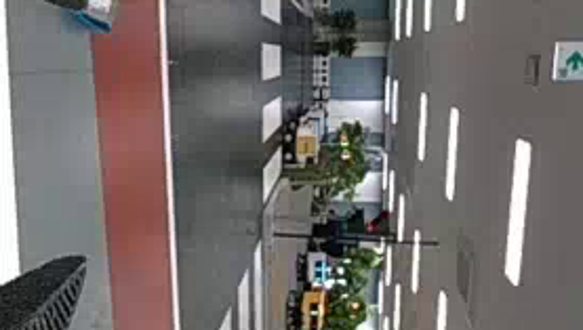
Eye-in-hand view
- What's the distance to pixel column 304, row 66 from the camera position? (Unit: m) Leave out the unit.
= 12.49
- Compared with pixel column 354, row 291, is pixel column 497, row 143 closer to the camera?
= Yes
- So how far away from us is pixel column 483, row 165 in this picture? (Unit: m) Leave out the unit.
= 5.12
- Work out how far pixel column 182, row 282 is from the camera's viewpoint. (Unit: m) Leave out the unit.
= 3.58
- At what distance from the camera does pixel column 520, row 265 appear? (Unit: m) Leave out the unit.
= 4.04
- Depth reading at pixel column 78, row 162? (Unit: m) Leave out the unit.
= 2.06
